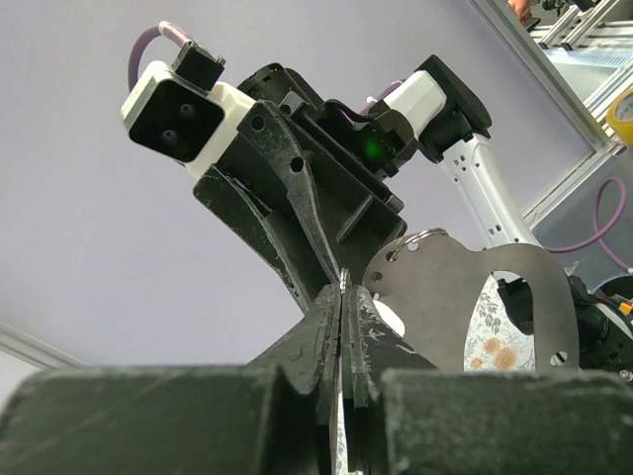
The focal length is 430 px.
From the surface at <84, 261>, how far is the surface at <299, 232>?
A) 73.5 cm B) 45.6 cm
A
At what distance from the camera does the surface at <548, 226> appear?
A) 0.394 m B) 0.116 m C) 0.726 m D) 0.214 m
C
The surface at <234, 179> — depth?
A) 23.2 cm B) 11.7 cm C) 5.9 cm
A
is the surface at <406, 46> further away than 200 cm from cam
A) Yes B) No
B
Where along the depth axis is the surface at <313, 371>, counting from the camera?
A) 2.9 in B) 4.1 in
A
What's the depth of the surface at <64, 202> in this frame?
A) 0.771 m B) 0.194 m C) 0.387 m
A
